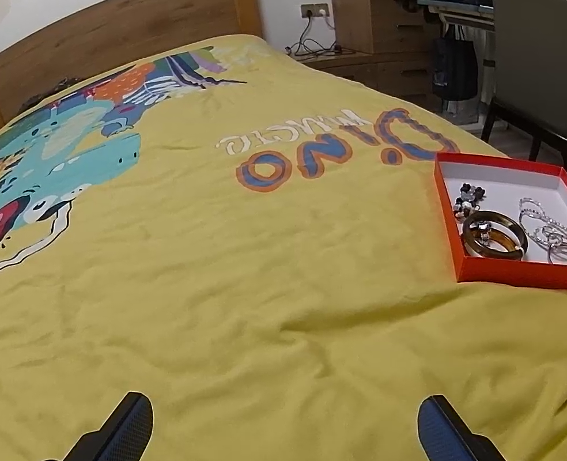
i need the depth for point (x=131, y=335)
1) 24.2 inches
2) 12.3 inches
2
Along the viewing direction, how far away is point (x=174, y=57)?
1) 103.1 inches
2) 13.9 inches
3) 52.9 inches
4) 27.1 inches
3
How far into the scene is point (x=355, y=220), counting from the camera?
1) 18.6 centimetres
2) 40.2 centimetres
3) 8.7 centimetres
2
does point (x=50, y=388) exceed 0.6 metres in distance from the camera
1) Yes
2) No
2
